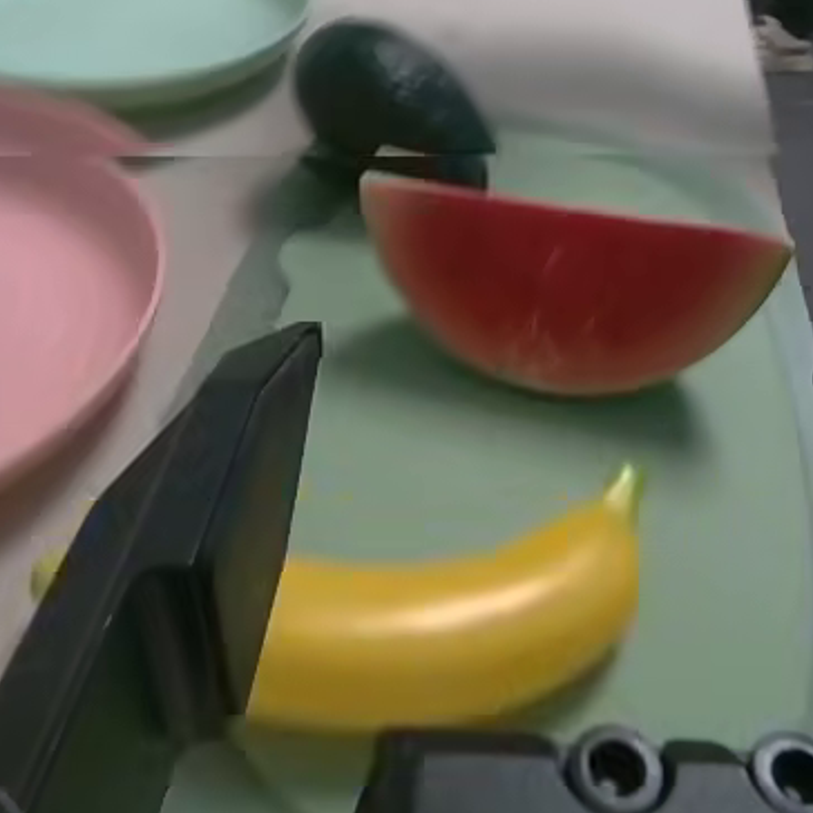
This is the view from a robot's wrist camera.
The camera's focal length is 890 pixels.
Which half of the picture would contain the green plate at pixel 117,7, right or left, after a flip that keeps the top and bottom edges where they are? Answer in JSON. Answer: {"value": "right"}
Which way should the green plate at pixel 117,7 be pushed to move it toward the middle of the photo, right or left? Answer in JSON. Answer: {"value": "right"}
